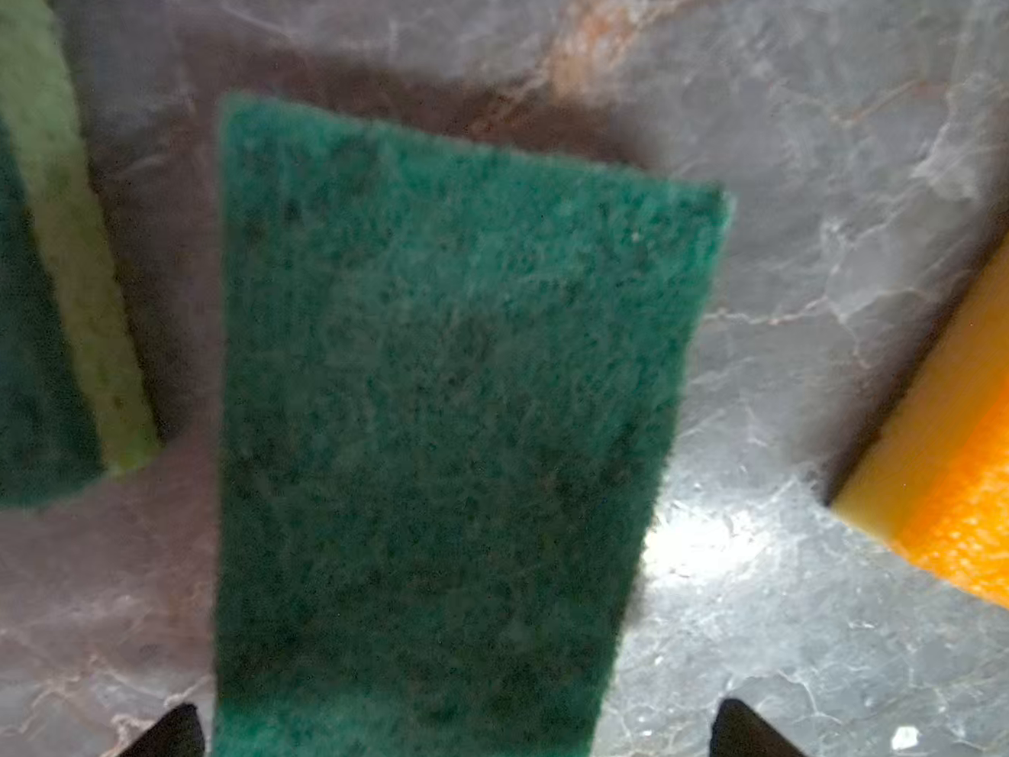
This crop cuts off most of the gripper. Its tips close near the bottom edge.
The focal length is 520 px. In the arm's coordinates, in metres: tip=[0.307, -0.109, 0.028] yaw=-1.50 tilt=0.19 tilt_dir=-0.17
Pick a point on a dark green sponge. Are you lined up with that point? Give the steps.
Dark green sponge: pixel (443, 459)
Where the gripper would land: (451, 736)
Error right in the image: about -0.001 m
Error up in the image: about 0.051 m
Image right, in the arm's axes = (cos(yaw), sin(yaw)) = (cos(-1.50), sin(-1.50)) = (0.071, -0.997)
Image up, in the arm's axes = (-sin(yaw), cos(yaw)) = (0.997, 0.071)
Move = error right * image right + error up * image up = -0.001 * (0.071, -0.997) + 0.051 * (0.997, 0.071) = (0.051, 0.005) m
Target = tip + move = (0.307, -0.109) + (0.051, 0.005) = (0.358, -0.104) m
Distance to move = sqrt(0.051^2 + 0.005^2) = 0.051 m
Lined up (within 0.02 m)? 0.051 >= 0.02, so no
